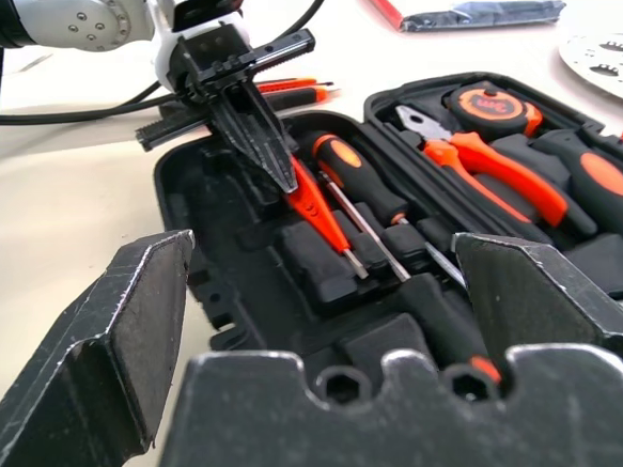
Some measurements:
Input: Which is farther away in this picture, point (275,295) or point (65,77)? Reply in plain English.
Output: Point (65,77) is more distant.
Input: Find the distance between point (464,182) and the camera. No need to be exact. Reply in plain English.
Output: 25 centimetres, roughly.
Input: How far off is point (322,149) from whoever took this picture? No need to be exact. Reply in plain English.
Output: I'd say 28 centimetres.
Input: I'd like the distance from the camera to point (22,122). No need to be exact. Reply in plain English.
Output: Somewhere near 32 centimetres.
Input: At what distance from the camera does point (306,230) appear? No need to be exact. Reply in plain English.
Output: The camera is 23 centimetres from point (306,230).
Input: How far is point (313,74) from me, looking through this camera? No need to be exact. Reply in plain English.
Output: 41 centimetres.
